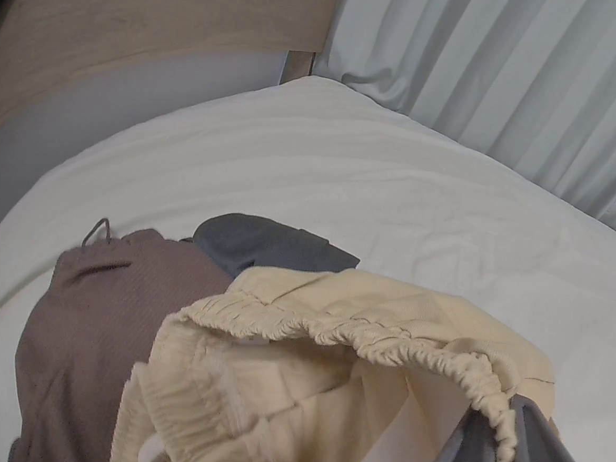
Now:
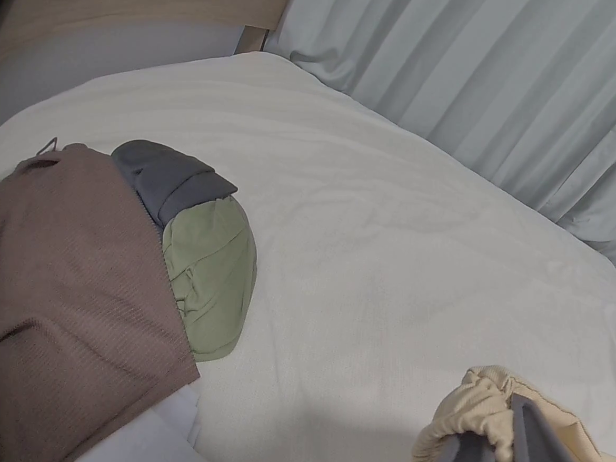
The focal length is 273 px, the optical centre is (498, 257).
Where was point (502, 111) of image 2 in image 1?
[562, 122]
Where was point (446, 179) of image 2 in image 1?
[520, 201]
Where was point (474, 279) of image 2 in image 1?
[578, 316]
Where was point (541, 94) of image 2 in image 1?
[600, 102]
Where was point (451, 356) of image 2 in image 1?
[585, 404]
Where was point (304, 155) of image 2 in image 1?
[398, 199]
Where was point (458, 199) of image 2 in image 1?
[538, 223]
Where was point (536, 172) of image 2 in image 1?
[597, 180]
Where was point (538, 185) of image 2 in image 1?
[598, 192]
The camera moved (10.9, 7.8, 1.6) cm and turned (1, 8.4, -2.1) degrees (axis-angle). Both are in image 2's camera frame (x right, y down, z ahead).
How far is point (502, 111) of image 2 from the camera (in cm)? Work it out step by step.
Match in image 1: (562, 122)
Lens distortion: too large to triangulate
Depth ≈ 103.1 cm
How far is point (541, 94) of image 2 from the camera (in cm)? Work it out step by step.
Match in image 1: (600, 102)
Lens distortion: too large to triangulate
Depth ≈ 100.6 cm
